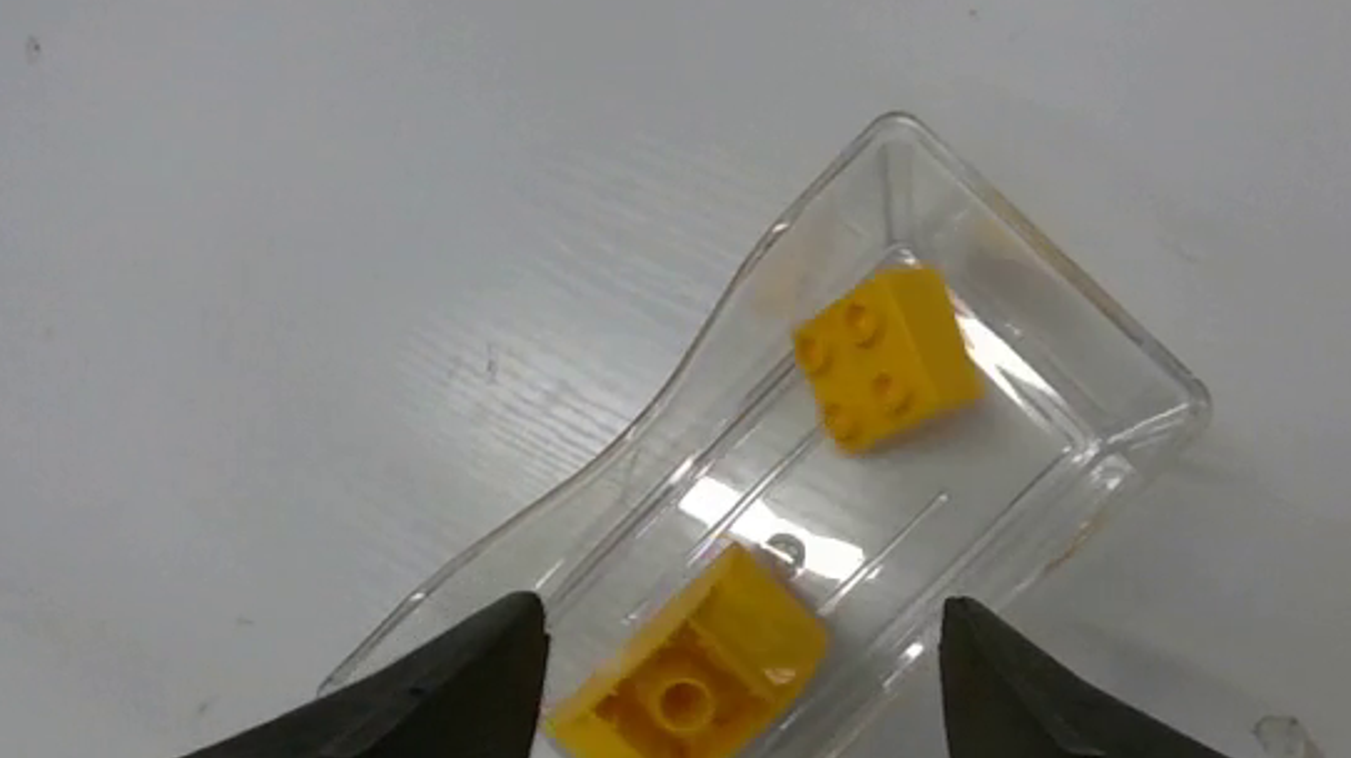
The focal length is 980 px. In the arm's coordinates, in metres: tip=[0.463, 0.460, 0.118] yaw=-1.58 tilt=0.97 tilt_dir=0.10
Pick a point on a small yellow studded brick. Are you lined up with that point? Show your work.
Small yellow studded brick: at (724, 659)
Where the gripper would land if lowered vertically: (807, 604)
Gap right in the picture ≈ -0.018 m
Gap up in the picture ≈ -0.012 m
Picture right, in the arm's axes = (cos(yaw), sin(yaw)) = (cos(-1.58), sin(-1.58)) = (-0.009, -1.000)
Picture up, in the arm's axes = (-sin(yaw), cos(yaw)) = (1.000, -0.009)
Move = gap right × picture right + gap up × picture up = -0.018 × (-0.009, -1.000) + (-0.012) × (1.000, -0.009) = (-0.012, 0.018) m
Goal = tip + move = (0.463, 0.460) + (-0.012, 0.018) = (0.451, 0.478) m
Length of the move = √((-0.012)² + 0.018²) = 0.022 m
Lined up (within 0.02 m)? 0.022 ≥ 0.02, so no
